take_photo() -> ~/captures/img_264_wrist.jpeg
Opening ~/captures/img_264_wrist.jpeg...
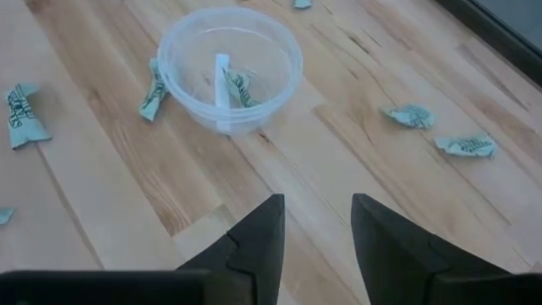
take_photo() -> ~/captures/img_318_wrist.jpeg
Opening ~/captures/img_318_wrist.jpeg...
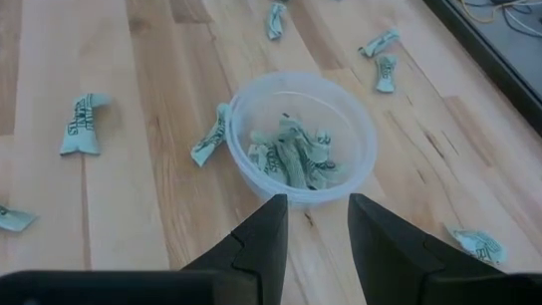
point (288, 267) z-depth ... 22.1 cm.
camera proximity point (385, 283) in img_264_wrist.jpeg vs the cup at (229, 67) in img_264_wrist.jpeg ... Point (385, 283) in img_264_wrist.jpeg.
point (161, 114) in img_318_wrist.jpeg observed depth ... 27.2 cm.
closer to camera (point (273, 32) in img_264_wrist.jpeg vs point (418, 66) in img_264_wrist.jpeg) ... Point (273, 32) in img_264_wrist.jpeg.
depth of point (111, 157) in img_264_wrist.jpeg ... 25.0 cm.
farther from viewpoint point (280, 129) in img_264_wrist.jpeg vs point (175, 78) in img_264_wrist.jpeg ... Point (280, 129) in img_264_wrist.jpeg.
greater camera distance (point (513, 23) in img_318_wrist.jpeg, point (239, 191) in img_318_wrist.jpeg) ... Point (513, 23) in img_318_wrist.jpeg.
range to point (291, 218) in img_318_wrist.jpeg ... 24.1 cm.
